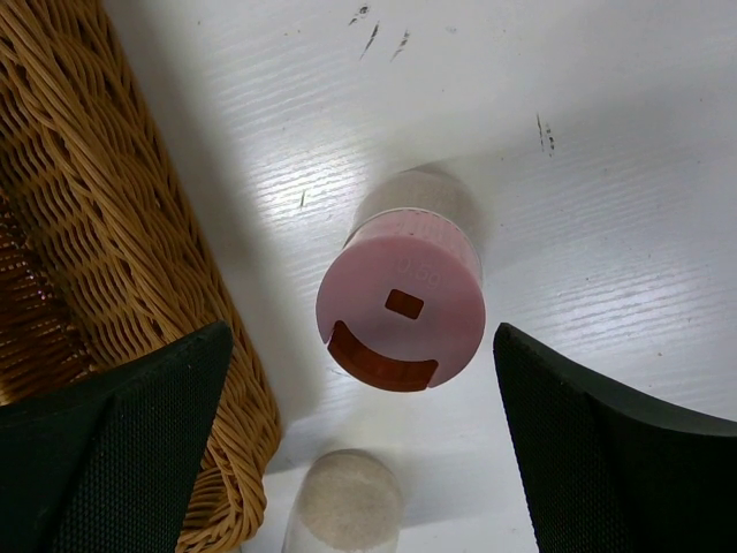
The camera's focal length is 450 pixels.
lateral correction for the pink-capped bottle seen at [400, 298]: right
